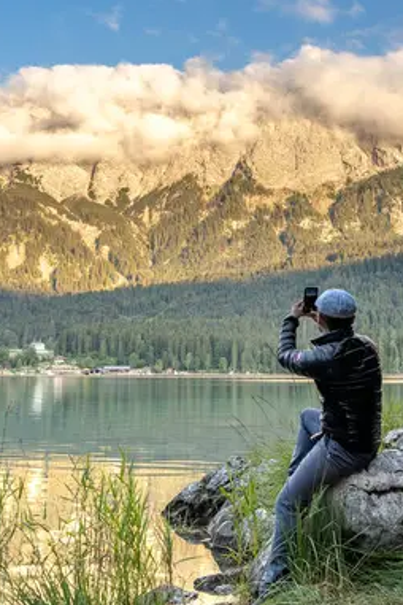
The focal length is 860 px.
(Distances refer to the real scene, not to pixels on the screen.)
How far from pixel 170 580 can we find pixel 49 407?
5551 cm

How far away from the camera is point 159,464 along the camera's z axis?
96.1ft

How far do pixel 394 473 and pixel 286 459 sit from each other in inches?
145

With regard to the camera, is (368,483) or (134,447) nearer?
(368,483)

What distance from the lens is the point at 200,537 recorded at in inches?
666

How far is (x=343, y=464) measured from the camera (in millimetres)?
8445

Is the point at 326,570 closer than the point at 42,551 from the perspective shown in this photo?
Yes

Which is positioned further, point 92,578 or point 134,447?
point 134,447

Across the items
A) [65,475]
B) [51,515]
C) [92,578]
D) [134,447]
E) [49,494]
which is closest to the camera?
[92,578]

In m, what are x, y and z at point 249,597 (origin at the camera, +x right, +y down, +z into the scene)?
(0.52, 3.17, 9.48)

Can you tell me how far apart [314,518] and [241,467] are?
8.53 meters

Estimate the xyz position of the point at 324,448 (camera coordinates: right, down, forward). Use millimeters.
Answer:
(1205, 1427, 8518)

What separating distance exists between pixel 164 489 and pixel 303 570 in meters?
14.9

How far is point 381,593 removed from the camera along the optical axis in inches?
317

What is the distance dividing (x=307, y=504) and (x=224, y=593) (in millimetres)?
3671

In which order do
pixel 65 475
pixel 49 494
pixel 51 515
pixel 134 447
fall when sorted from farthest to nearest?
pixel 134 447 > pixel 65 475 > pixel 49 494 > pixel 51 515

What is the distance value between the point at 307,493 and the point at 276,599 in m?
1.05

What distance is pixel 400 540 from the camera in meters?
8.44

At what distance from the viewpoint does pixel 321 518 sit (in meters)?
8.48

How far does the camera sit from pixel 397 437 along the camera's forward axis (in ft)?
39.4

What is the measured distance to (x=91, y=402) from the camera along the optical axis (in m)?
76.6

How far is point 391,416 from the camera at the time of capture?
45.4ft

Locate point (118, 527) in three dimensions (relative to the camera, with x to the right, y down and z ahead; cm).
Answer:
(-90, 244, 956)
